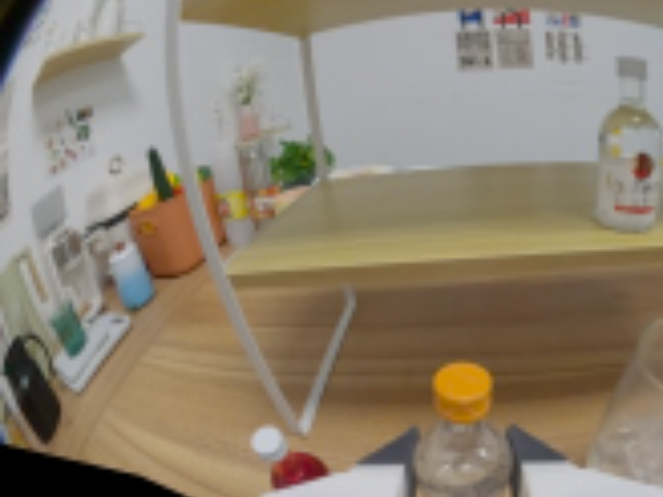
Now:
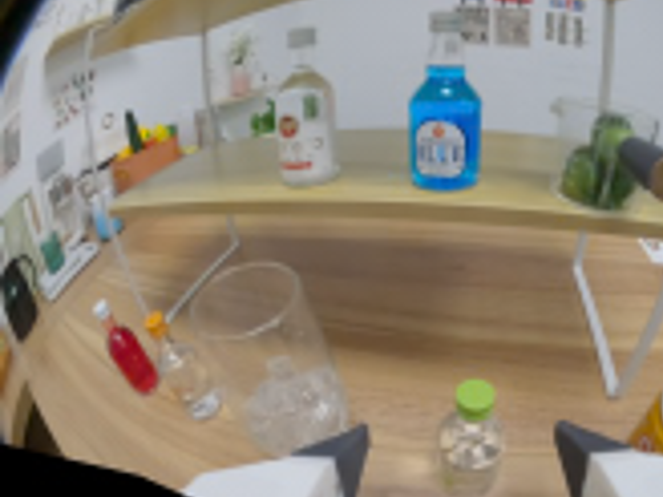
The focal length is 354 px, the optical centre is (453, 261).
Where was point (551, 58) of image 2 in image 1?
[555, 76]
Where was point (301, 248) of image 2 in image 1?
[444, 299]
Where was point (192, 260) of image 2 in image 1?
[296, 329]
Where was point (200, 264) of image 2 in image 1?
[313, 333]
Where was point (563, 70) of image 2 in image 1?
[568, 87]
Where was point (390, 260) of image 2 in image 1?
[553, 298]
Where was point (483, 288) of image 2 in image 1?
[652, 310]
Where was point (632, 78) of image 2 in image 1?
hidden
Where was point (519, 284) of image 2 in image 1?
out of view
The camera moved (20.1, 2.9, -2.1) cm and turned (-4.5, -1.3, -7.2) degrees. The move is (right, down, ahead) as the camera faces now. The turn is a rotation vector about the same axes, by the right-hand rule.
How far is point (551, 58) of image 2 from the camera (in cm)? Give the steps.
Match in image 1: (555, 76)
Lens distortion: too large to triangulate
Depth by eye: about 162.3 cm
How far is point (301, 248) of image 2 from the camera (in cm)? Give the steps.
Match in image 1: (444, 299)
Lens distortion: too large to triangulate
Depth by eye: about 44.9 cm
